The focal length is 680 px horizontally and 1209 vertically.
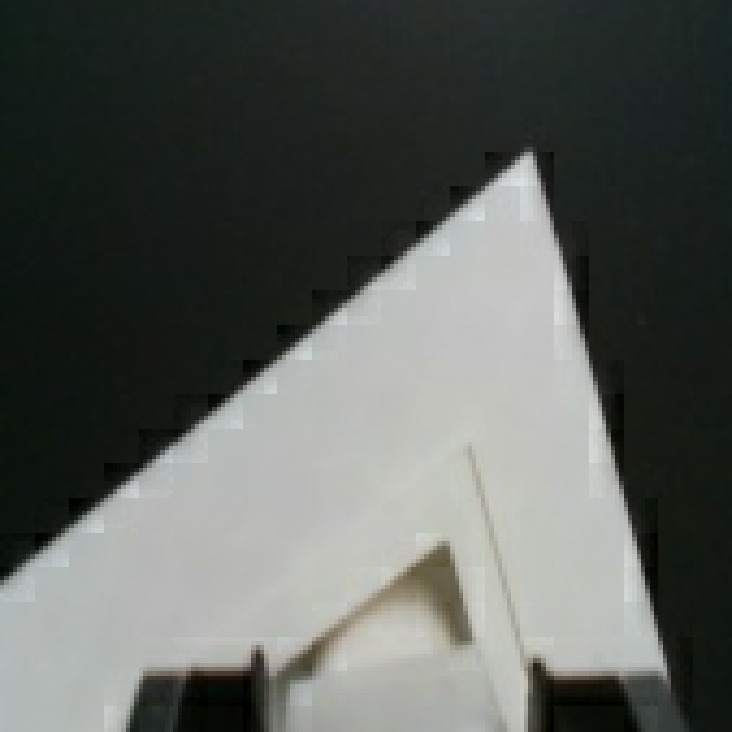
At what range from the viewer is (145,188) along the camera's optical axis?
138 mm

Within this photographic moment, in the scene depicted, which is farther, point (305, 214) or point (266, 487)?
point (305, 214)

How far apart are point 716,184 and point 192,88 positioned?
10.4 centimetres

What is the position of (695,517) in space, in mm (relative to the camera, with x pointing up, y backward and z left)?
(-17, -138, -65)

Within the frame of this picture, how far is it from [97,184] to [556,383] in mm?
93

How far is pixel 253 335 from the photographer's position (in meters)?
0.139

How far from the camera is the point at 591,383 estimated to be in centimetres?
10.8

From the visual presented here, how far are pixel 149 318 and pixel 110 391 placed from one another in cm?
1.2

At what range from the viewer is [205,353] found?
139 mm

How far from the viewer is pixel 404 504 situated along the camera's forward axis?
0.359 ft

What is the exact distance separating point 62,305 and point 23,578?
3.9 cm

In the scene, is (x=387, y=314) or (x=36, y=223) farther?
(x=36, y=223)

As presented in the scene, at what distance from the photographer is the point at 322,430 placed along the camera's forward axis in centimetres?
10.9

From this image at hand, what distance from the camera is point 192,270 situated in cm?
13.9

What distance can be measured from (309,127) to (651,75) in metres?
0.067

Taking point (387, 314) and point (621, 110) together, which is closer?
point (387, 314)

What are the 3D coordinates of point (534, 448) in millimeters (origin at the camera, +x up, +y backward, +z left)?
(-7, -109, -27)

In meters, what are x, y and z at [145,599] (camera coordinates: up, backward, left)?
(-0.021, -0.111, 0.036)

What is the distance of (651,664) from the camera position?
109 millimetres

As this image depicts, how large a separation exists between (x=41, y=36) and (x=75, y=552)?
0.208 feet

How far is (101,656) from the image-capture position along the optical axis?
0.367 feet
